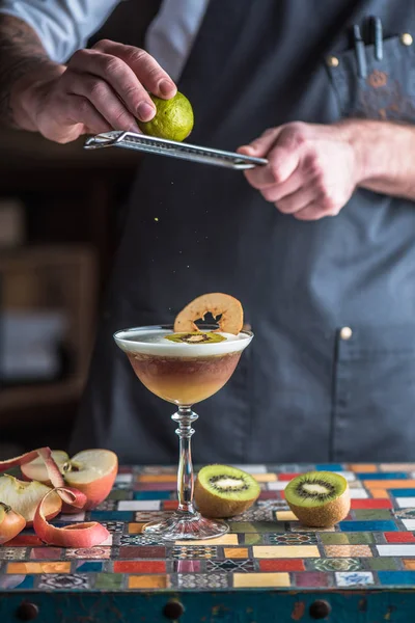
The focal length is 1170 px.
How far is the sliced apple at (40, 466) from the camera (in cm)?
94.7
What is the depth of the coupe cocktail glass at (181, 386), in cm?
88.1
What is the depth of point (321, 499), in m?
0.881
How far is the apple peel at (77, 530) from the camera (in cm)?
83.2
